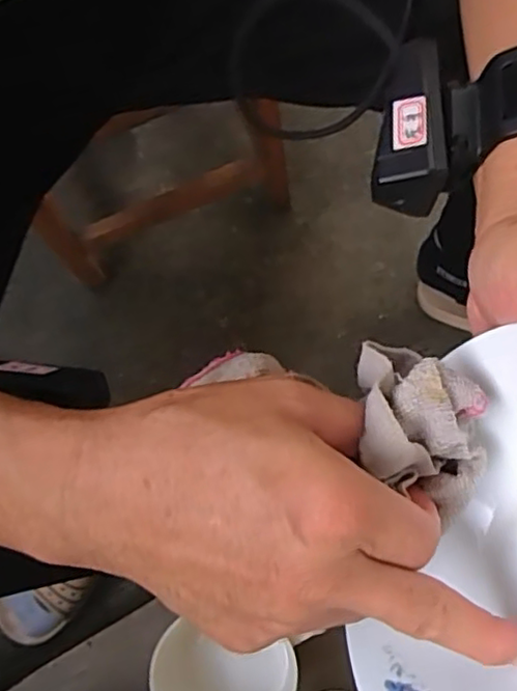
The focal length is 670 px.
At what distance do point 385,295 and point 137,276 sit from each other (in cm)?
31.8

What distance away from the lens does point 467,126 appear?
299mm

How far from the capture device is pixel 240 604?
22.8cm

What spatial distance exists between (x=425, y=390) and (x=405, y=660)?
0.12 metres

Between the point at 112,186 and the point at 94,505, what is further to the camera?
the point at 112,186

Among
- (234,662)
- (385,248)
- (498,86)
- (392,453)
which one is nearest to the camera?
(392,453)

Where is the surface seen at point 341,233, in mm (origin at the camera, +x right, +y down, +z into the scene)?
(108, -141, 876)

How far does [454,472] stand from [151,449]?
0.13m

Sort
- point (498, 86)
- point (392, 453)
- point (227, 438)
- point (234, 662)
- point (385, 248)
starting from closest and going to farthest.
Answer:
point (227, 438) < point (392, 453) < point (498, 86) < point (234, 662) < point (385, 248)

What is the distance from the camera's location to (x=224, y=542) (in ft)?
0.73

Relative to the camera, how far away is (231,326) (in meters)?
0.84

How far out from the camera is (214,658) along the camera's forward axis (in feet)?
2.13

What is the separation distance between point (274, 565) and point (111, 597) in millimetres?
602

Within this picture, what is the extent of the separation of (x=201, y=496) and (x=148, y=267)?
698 millimetres

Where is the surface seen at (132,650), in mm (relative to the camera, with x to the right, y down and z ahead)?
(-127, 303, 646)

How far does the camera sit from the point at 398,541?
22.9 centimetres

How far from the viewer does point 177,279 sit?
895mm

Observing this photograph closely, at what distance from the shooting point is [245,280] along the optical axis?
2.884 ft

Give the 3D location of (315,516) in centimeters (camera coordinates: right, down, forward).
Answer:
(1.9, 5.6, 21.5)

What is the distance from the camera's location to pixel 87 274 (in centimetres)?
84.0

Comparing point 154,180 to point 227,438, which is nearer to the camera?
point 227,438

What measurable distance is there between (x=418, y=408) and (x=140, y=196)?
0.71 metres
